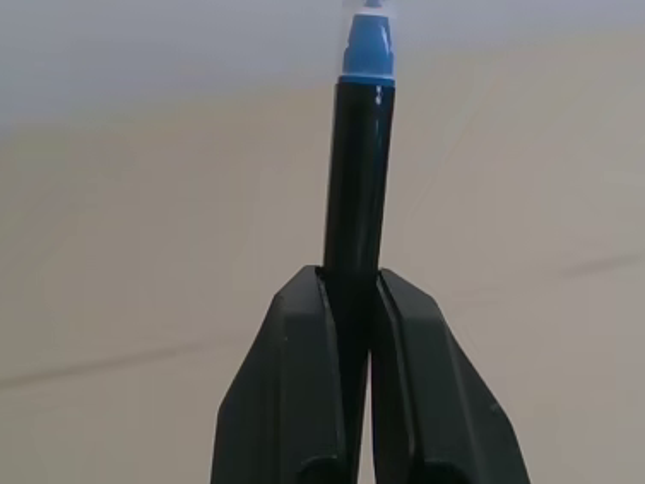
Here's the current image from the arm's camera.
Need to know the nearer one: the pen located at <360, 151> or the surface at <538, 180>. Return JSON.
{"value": "pen located at <360, 151>"}
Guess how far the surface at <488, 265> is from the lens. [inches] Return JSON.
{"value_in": 18}
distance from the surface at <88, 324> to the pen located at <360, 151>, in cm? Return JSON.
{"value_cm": 41}
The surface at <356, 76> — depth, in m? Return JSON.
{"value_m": 0.12}
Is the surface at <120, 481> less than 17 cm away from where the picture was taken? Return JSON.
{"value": false}
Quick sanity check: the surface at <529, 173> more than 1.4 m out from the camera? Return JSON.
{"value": false}
